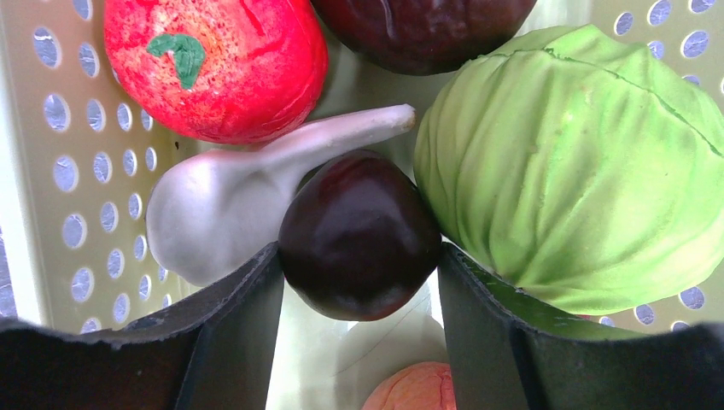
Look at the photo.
Which is farther away in this picture, the spot at pixel (452, 64) or the spot at pixel (634, 284)?
Answer: The spot at pixel (452, 64) is further away.
Which is farther from the spot the photo was taken from, the spot at pixel (246, 337) or the spot at pixel (290, 377)?
Answer: The spot at pixel (290, 377), I'd say.
Looking at this photo, what's the depth of the spot at pixel (212, 158)?
Answer: Close to 12.7 centimeters.
Is the spot at pixel (640, 152) nearer the camera than the spot at pixel (552, 37), or is it the reverse?
Answer: Looks like the spot at pixel (640, 152).
Give me the direct distance from the spot at pixel (212, 158) to the spot at pixel (290, 377).
Answer: It comes to 12.1 centimeters.
